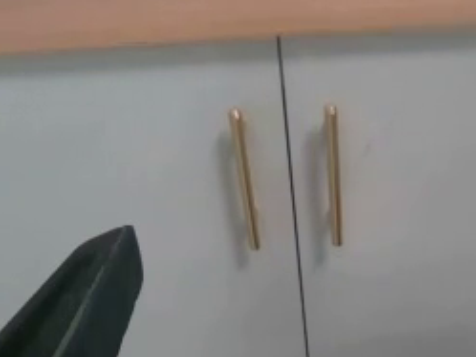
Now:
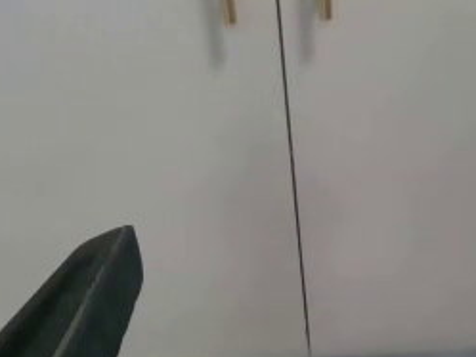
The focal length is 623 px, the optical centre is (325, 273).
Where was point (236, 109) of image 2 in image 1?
[256, 296]
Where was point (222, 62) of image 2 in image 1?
[246, 264]
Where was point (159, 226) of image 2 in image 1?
out of view
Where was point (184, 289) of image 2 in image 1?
out of view
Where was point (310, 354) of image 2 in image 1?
out of view
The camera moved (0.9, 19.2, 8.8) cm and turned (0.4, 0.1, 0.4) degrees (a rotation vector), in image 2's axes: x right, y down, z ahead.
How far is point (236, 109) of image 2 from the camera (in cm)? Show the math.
Match in image 1: (256, 296)
Lens distortion: small
With the camera's turn undone = (256, 296) rotated by (-0.4, -0.1, -0.4) degrees = (255, 301)
Disparity in y = 301 - 109 = 192 px
Pixels from centre = 301 - 273 = 28 px
Depth = (focal length * move down - pixels from centre * move ahead) / disparity = (623 * 19.2 - 28 * 8.8) / 192 = (11961.6 - 246.4) / 192 = 11715.2 / 192 = 61.0 cm
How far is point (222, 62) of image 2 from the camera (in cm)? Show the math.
Match in image 1: (246, 264)
Lens distortion: small
With the camera's turn undone = (246, 264) rotated by (-0.4, -0.1, -0.4) degrees = (245, 269)
Disparity in y = 269 - 62 = 207 px
Pixels from centre = 269 - 273 = -4 px
Depth = (focal length * move down - pixels from centre * move ahead) / disparity = (623 * 19.2 - (-4) * 8.8) / 207 = (11961.6 - (-35.2)) / 207 = 11996.8 / 207 = 58.0 cm
